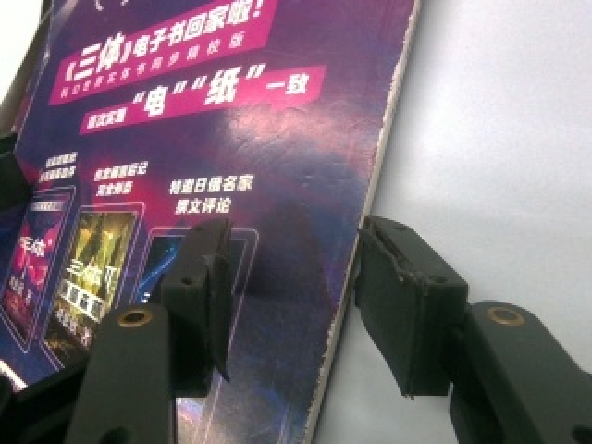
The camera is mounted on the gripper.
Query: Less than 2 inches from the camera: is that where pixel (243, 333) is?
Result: No
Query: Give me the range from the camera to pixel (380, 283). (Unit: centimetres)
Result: 8.1 centimetres
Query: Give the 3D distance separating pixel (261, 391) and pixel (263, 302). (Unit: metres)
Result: 0.032 metres
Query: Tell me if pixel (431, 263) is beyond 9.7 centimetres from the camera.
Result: No
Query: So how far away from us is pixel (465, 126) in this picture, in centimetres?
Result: 11.0 centimetres
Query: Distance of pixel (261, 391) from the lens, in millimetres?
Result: 112 millimetres
